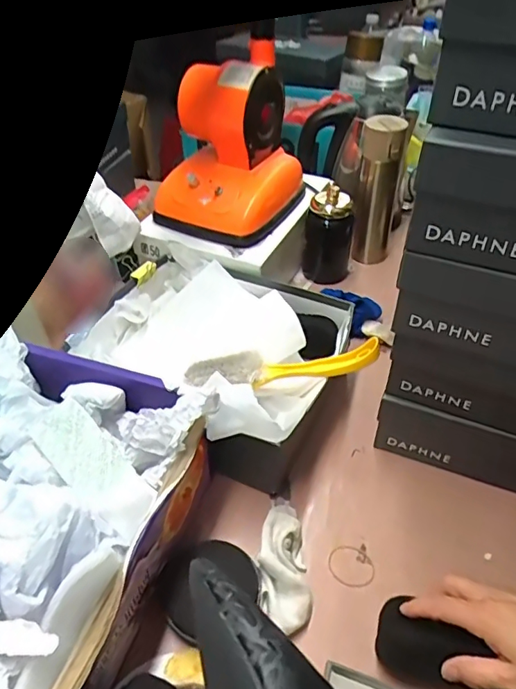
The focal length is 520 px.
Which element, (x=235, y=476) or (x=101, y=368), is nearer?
(x=101, y=368)

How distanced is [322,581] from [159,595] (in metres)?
0.16

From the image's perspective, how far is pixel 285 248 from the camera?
0.83 m

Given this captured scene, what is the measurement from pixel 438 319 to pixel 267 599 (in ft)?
1.00

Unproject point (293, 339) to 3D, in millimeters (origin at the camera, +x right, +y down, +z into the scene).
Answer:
(48, -6, 692)

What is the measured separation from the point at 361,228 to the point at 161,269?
34.6 cm

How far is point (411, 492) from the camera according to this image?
0.59 metres

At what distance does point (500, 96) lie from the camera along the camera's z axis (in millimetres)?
350

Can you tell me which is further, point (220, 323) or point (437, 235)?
point (220, 323)

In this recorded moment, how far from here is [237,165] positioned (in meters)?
0.76

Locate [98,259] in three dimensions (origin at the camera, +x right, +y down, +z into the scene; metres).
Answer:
(-0.220, -0.118, 0.718)

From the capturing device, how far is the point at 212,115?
72.4cm

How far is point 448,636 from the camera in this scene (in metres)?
0.43

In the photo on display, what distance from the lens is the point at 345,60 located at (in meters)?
1.09

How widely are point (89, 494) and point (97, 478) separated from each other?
0.01m

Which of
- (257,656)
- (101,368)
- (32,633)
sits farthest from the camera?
(101,368)

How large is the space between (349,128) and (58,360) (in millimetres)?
615

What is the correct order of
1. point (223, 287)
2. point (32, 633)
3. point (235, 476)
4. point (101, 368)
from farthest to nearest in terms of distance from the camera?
point (223, 287), point (235, 476), point (101, 368), point (32, 633)

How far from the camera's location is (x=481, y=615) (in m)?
0.41

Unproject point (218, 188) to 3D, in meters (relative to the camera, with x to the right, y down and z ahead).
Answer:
(-0.057, -0.222, 0.741)

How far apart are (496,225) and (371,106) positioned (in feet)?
1.80

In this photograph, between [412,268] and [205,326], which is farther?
[205,326]

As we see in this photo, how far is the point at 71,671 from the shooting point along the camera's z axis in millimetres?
346
